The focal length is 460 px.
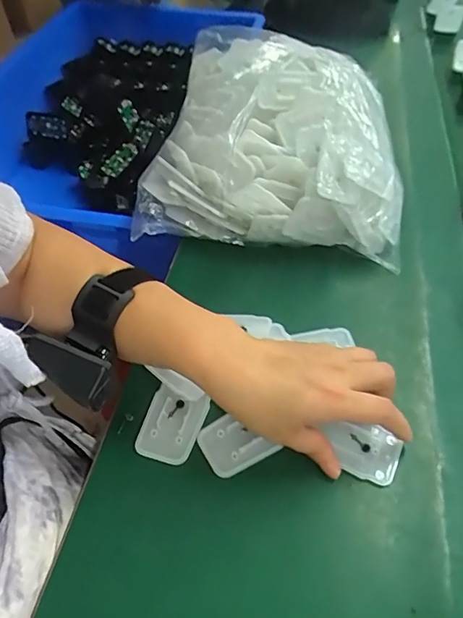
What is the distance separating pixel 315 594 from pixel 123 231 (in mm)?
375

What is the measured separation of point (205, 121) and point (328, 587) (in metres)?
0.430

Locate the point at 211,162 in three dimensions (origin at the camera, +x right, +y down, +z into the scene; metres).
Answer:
(-0.020, -0.145, 0.456)

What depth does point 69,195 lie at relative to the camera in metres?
0.731

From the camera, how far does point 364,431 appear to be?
1.120ft

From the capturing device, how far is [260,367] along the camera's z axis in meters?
0.290

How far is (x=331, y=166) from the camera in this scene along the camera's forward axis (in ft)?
1.338

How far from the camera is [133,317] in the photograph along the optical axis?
0.312 metres

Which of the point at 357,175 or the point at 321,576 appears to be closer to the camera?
the point at 321,576

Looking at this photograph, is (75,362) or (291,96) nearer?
(75,362)

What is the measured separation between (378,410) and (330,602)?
121mm

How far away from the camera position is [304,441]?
309mm

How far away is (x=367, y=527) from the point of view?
1.000 feet

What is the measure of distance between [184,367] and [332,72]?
340mm

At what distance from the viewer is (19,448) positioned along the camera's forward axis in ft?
1.131

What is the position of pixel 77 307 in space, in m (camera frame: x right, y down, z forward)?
(-0.107, -0.001, 0.322)

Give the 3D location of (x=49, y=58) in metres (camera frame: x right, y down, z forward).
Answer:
(-0.325, -0.447, 0.825)

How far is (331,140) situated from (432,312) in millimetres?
179

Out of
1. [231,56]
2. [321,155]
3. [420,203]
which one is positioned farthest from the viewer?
[420,203]

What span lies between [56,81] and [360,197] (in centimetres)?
64.6

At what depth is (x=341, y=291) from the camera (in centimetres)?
43.8

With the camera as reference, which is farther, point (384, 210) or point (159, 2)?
point (159, 2)

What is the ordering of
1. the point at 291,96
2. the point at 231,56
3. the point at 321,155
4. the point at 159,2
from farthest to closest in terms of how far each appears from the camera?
the point at 159,2, the point at 231,56, the point at 291,96, the point at 321,155
